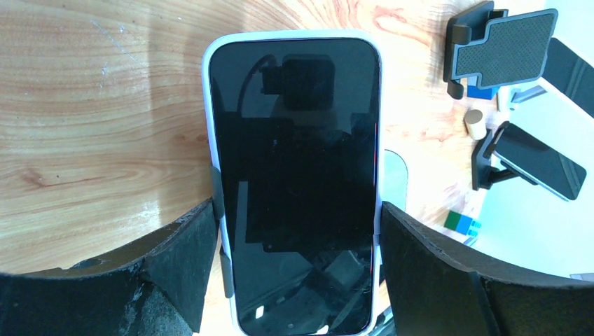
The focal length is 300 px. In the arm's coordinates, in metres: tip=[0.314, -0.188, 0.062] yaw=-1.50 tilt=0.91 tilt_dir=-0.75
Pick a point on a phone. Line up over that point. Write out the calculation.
Phone: at (291, 82)
Where the gripper would land: (299, 206)
Offset right in the picture ≈ -0.009 m
Offset up in the picture ≈ 0.060 m
Picture right, in the arm's axes = (cos(yaw), sin(yaw)) = (cos(-1.50), sin(-1.50)) = (0.071, -0.997)
Picture up, in the arm's axes = (-sin(yaw), cos(yaw)) = (0.997, 0.071)
Move = offset right × picture right + offset up × picture up = -0.009 × (0.071, -0.997) + 0.060 × (0.997, 0.071) = (0.059, 0.013) m
New position = tip + move = (0.314, -0.188) + (0.059, 0.013) = (0.373, -0.175) m
Distance to move = √(0.059² + 0.013²) = 0.060 m
Lined up to begin with (within 0.02 m)? 0.060 ≥ 0.02, so no
